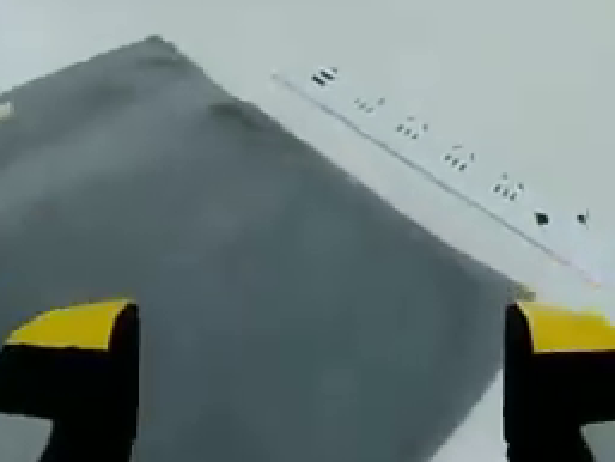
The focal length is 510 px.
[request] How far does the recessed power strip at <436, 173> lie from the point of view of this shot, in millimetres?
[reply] Close to 347 mm.
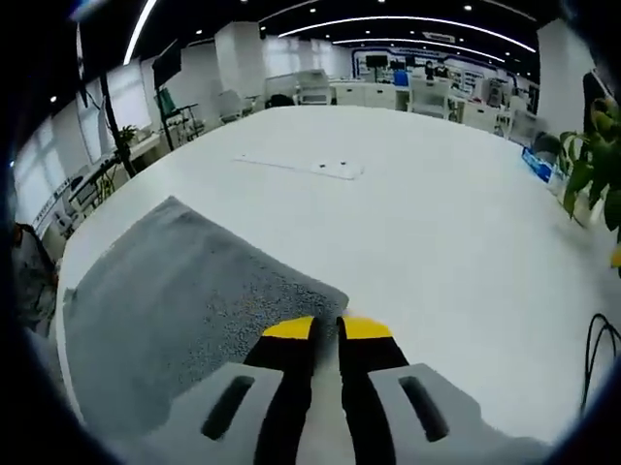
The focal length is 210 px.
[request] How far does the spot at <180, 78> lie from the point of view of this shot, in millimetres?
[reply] Close to 2674 mm.
